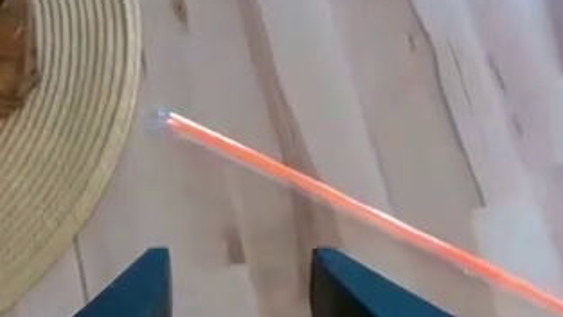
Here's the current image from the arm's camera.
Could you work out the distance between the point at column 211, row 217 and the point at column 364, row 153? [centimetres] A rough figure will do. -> 10 centimetres
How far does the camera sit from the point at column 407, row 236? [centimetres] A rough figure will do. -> 34 centimetres
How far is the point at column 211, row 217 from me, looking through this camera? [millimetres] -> 315 millimetres
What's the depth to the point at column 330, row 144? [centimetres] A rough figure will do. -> 34 centimetres
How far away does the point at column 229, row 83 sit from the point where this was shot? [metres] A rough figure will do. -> 0.34 metres
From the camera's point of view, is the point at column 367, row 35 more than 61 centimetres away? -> no
